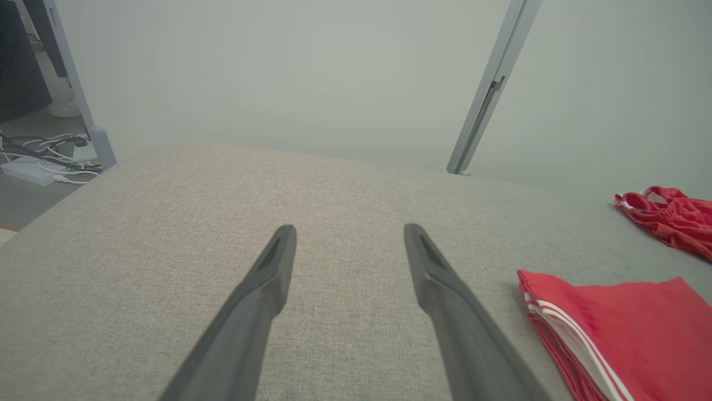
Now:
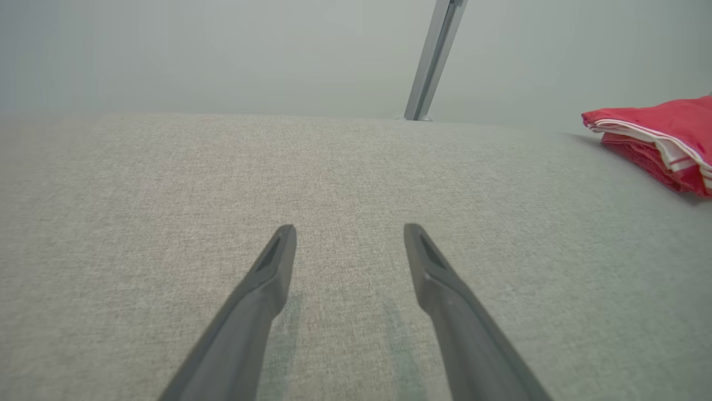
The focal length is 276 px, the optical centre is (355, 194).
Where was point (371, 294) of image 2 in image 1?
[405, 254]
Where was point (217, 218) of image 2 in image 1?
[329, 210]
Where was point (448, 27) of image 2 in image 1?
[487, 105]
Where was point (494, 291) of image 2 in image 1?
[473, 266]
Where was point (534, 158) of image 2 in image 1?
[531, 207]
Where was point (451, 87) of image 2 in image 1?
[488, 149]
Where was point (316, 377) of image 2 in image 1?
[376, 277]
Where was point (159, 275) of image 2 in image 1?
[306, 228]
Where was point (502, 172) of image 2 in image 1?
[501, 212]
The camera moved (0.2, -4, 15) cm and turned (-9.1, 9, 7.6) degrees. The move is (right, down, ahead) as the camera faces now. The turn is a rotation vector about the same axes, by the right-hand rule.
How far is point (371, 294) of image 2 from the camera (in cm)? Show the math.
Match in image 1: (405, 254)
Lens distortion: small
Corrected for the turn = (405, 254) rotated by (9.1, -9, -7.6) degrees = (365, 205)
Parallax in y = 205 - 294 = -89 px
Pixels from centre = 205 - 194 = 11 px
Depth = (focal length * move down - pixels from centre * move ahead) / parallax = (276 * (-4) - 11 * 15) / (-89) = (-1104 - 165) / (-89) = -1269 / (-89) = 14.3 cm
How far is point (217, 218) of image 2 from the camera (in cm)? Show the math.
Match in image 1: (329, 210)
Lens distortion: small
Corrected for the turn = (329, 210) rotated by (9.1, -9, -7.6) degrees = (284, 172)
Parallax in x = 284 - 217 = 67 px
Pixels from centre = 284 - 355 = -71 px
Depth = (focal length * move right - pixels from centre * move ahead) / parallax = (276 * 0.2 - (-71) * 15) / 67 = (55.2 - (-1065)) / 67 = 1120.2 / 67 = 16.7 cm
